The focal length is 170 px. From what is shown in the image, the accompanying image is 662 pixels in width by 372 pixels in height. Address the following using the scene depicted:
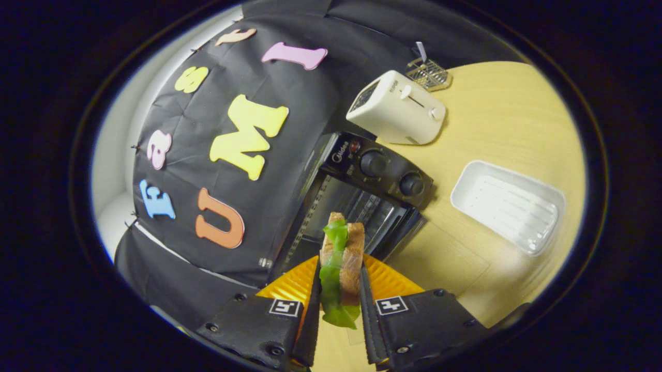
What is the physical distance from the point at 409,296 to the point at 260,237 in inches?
31.45

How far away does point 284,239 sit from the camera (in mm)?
224

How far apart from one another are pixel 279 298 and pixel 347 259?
59mm

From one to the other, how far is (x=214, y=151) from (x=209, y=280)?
2.505 feet

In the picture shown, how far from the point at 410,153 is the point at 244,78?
0.77 m

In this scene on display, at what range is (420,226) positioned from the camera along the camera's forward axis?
10.01 inches

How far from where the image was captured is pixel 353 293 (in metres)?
0.10

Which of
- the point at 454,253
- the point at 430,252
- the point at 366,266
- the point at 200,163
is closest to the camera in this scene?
the point at 366,266

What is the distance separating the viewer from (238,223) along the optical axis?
0.70 m

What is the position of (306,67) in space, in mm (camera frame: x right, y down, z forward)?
(-107, -587, 519)

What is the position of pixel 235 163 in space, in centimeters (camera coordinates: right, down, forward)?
(-42.6, -13.2, 64.1)

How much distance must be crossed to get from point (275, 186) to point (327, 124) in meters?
0.36

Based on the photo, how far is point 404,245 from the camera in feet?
0.89

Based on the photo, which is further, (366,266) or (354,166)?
(354,166)

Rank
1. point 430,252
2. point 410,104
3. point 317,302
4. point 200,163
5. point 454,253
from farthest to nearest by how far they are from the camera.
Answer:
1. point 200,163
2. point 410,104
3. point 430,252
4. point 454,253
5. point 317,302

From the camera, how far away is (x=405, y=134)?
319 mm

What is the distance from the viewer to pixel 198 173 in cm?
61.3

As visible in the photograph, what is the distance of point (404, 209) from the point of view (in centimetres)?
25.6

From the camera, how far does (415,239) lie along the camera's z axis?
0.25 m

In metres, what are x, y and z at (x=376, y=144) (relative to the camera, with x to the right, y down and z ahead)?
(0.056, -0.066, 0.200)

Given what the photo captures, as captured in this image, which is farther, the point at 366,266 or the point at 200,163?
the point at 200,163

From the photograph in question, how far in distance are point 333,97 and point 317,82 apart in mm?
105
